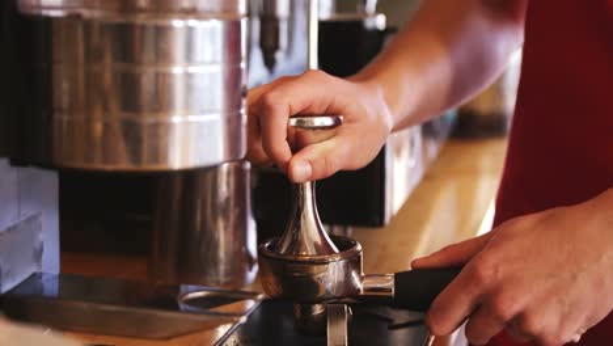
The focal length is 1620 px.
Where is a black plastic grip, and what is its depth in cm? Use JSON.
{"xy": [421, 287], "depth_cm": 108.8}
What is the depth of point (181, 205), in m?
1.322
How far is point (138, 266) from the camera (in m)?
1.406
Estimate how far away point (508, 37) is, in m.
1.441
